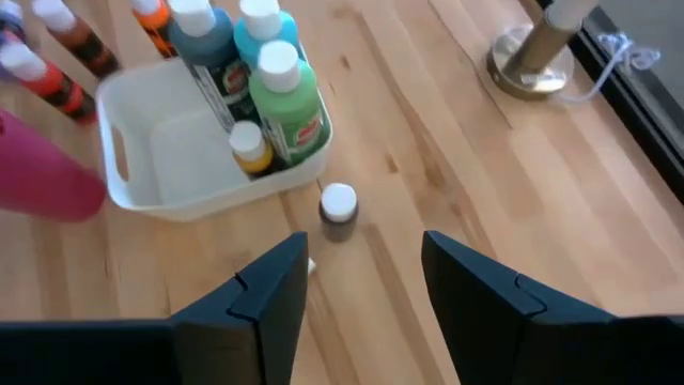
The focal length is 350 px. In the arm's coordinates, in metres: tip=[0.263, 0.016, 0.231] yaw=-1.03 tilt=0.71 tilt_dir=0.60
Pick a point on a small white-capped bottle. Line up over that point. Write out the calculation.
Small white-capped bottle: at (340, 203)
Where the gripper would land: (364, 295)
Offset right in the picture ≈ -0.018 m
Offset up in the picture ≈ 0.062 m
Picture right, in the arm's axes = (cos(yaw), sin(yaw)) = (cos(-1.03), sin(-1.03)) = (0.515, -0.857)
Picture up, in the arm's axes = (-sin(yaw), cos(yaw)) = (0.857, 0.515)
Move = offset right · picture right + offset up · picture up = -0.018 · (0.515, -0.857) + 0.062 · (0.857, 0.515) = (0.044, 0.047) m
Goal = tip + move = (0.263, 0.016) + (0.044, 0.047) = (0.307, 0.063) m
Length of the move = √(0.044² + 0.047²) = 0.064 m
Lined up before moving (within 0.02 m)? 0.064 ≥ 0.02, so no
